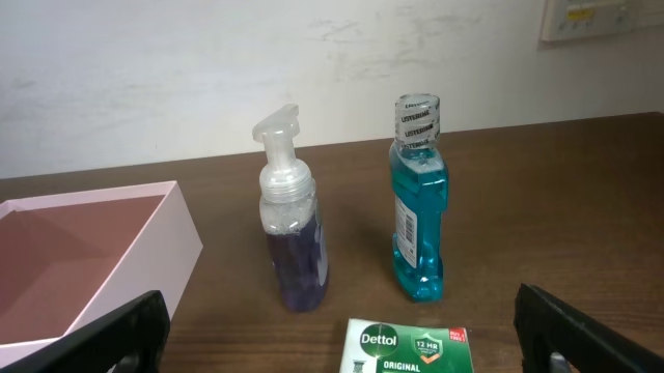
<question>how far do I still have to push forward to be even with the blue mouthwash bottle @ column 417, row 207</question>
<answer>approx. 144 mm</answer>
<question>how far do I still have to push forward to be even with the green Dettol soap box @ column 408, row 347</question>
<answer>approx. 92 mm</answer>
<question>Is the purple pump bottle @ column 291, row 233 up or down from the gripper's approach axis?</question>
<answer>down</answer>
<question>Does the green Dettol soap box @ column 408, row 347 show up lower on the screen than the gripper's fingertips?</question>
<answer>yes</answer>
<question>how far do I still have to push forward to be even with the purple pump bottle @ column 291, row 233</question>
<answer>approx. 147 mm</answer>
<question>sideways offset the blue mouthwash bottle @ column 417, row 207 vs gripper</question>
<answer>63 mm to the right</answer>
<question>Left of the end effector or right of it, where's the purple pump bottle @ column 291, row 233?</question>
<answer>left</answer>
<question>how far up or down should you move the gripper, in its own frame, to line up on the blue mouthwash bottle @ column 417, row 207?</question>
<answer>45 mm down</answer>
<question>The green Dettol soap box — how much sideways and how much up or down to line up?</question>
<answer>54 mm to the right / 127 mm down</answer>
